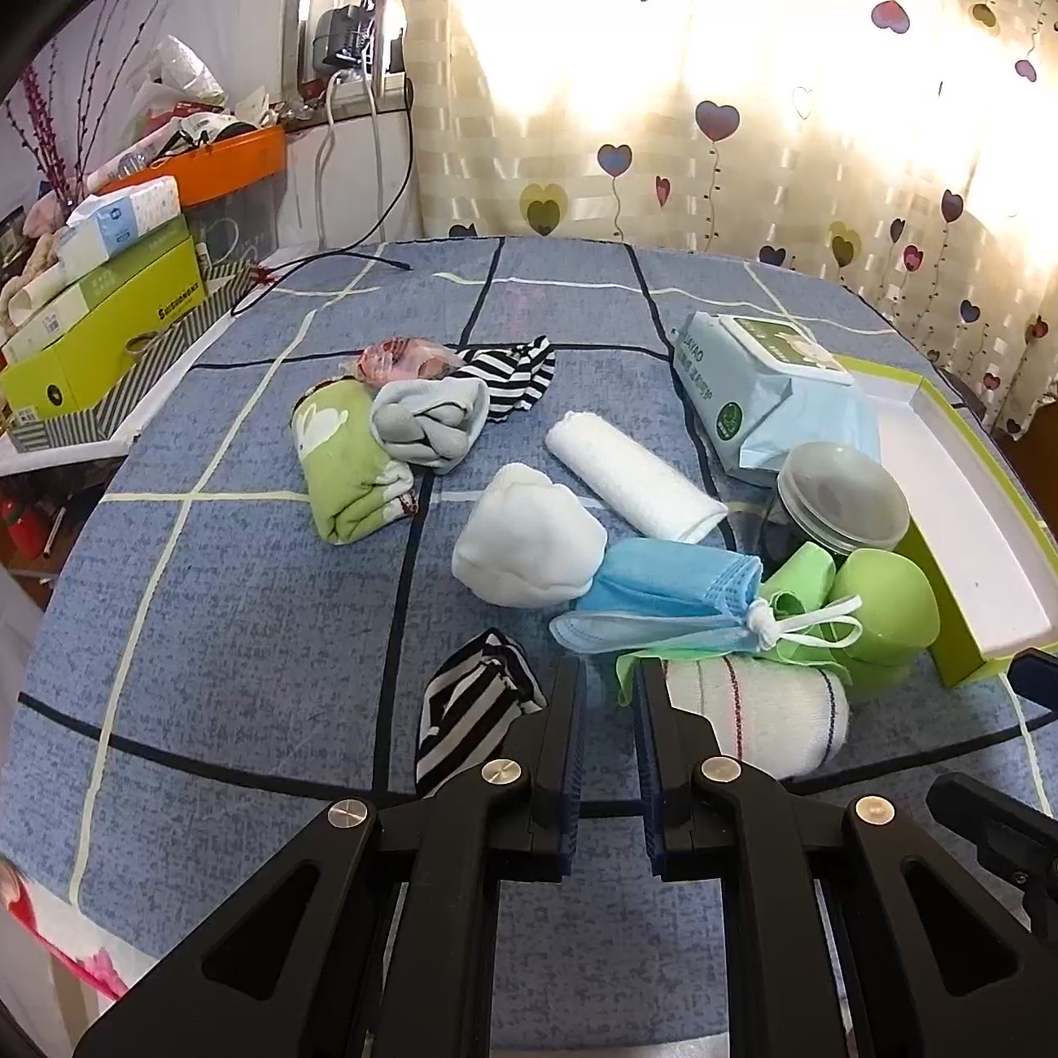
The wipes pack lands on which side, left or right, if the image is flipped side-to-side?
a) right b) left
b)

Sharing only one half of the picture, right or left, which half would mostly show the wipes pack?
a) left b) right
b)

Pushing the rolled towel located at 758,717 from its right side in the image, would it travel toward the middle or the edge of the photo?
a) the edge b) the middle
b)

If someone accidentally deleted half the image and the part of the rolled towel located at 758,717 vanished, which half went, right or left?
a) left b) right
b)

Looking at a see-through print of this image from the printed side, is the blue mask to the left or right of the grey sock ball located at 429,420?
a) right b) left
a)

Using top-left origin pixel coordinates, which of the white sock ball located at 526,542 or the wipes pack has the maximum vertical coordinate?
a) the white sock ball b) the wipes pack
a)

